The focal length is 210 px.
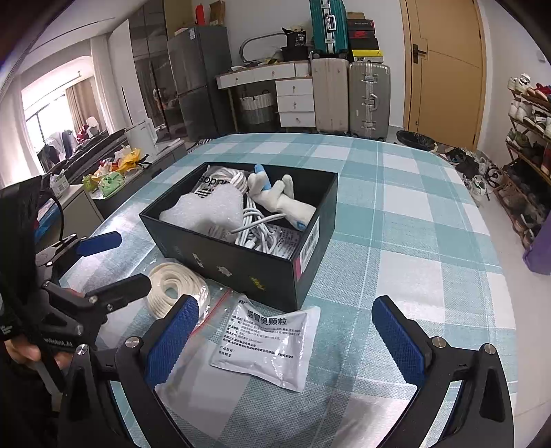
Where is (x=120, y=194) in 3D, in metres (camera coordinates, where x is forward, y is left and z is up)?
(0.709, 0.730, 0.193)

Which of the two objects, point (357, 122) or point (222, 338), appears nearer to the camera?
point (222, 338)

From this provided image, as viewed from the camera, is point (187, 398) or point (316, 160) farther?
point (316, 160)

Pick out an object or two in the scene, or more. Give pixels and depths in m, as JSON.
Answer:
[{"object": "black box", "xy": [247, 265], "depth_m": 0.146}, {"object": "white plush toy", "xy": [279, 198], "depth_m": 0.210}, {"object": "teal checked tablecloth", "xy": [396, 220], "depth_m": 0.247}, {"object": "white sachet", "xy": [267, 343], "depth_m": 0.150}]

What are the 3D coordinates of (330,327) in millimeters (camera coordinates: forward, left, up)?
(162, -37, -74)

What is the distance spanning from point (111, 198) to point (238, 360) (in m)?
0.937

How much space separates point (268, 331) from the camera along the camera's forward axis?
0.158m

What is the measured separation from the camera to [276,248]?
0.709 feet

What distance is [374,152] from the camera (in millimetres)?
410

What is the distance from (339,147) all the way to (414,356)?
0.457 m

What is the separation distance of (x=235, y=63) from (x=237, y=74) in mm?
542

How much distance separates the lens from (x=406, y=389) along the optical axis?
111 millimetres

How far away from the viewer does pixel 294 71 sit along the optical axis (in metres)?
1.405

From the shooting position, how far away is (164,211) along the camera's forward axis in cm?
19.1

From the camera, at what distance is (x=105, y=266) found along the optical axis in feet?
0.768

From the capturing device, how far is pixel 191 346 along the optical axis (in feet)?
0.509

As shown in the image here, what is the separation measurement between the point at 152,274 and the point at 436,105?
2496mm

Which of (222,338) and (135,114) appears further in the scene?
(135,114)
